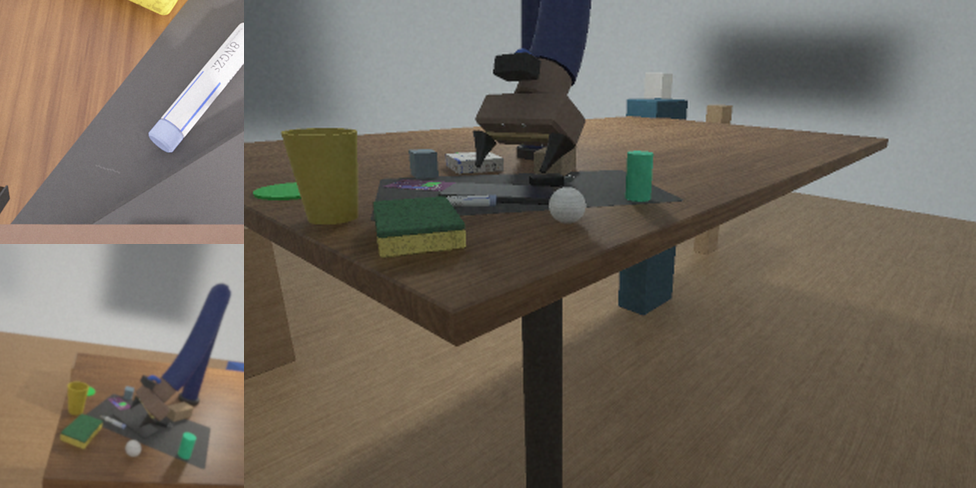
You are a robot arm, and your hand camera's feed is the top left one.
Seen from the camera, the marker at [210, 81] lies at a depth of 0.145 m.
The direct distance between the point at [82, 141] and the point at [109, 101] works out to 0.023 m.
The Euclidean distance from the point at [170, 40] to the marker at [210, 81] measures 0.037 m.
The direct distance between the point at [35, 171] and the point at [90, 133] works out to 0.031 m.
